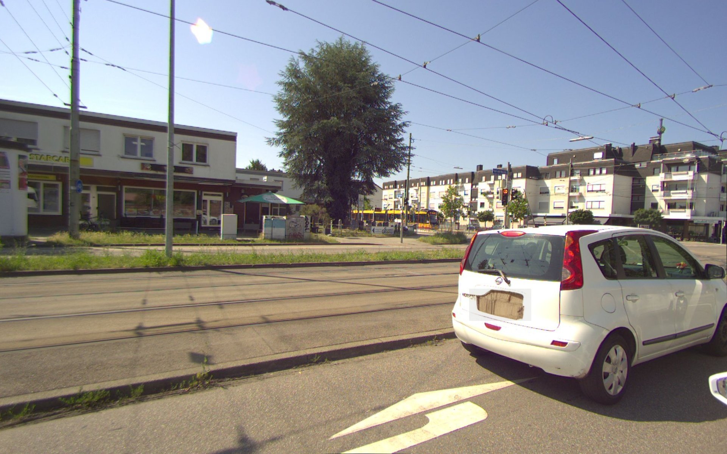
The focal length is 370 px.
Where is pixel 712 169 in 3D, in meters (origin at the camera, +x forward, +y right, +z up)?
(58.01, 53.91, 9.03)

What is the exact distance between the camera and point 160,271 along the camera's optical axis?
9045mm

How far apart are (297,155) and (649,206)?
5924cm

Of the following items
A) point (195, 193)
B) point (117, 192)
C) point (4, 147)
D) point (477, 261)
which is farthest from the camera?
point (195, 193)

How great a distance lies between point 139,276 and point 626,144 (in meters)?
78.4

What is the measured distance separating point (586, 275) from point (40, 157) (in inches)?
1089

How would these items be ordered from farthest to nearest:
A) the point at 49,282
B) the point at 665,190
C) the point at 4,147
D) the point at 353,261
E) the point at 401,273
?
the point at 665,190, the point at 4,147, the point at 353,261, the point at 401,273, the point at 49,282

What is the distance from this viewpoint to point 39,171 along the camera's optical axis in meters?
22.8

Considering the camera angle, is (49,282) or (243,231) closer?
(49,282)

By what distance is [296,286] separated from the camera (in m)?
7.72

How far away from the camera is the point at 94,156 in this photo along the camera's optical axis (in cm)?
2260

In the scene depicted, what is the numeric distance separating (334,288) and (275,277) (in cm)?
185

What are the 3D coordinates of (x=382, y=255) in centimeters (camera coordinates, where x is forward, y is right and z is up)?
(1291, 57, -88)

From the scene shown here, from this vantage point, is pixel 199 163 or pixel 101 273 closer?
pixel 101 273

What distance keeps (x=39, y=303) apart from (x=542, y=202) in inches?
3039

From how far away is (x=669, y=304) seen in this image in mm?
3815

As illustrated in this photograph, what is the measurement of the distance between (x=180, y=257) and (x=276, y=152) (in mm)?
29647

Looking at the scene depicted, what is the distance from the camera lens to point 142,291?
6.74m

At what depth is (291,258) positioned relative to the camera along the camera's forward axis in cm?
1134

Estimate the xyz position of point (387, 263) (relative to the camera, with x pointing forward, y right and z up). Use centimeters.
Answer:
(1248, 72, -107)

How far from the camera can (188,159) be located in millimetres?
25327

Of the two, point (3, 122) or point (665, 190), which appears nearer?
point (3, 122)

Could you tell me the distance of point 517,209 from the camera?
6370 cm
